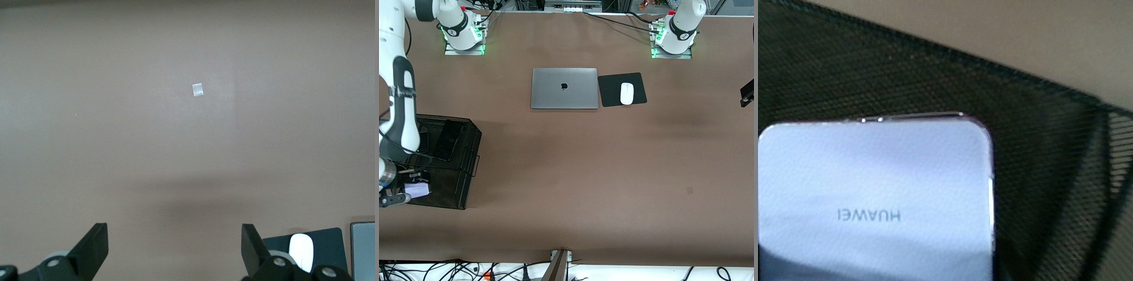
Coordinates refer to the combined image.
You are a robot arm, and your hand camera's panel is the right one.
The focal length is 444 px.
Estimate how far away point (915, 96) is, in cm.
27.3
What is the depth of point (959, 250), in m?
0.137
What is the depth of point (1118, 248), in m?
0.210
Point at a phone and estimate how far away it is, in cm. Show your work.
Position in the image: (875, 225)
Opposite edges: (758, 243), (995, 238)
Size in pixels = √((995 - 758)² + (243 - 238)²) = 237 px
Physical size ≈ 7.6 cm
Distance from the camera = focal length × physical size / size in pixels = 444 × 7.6 / 237 = 14.2 cm
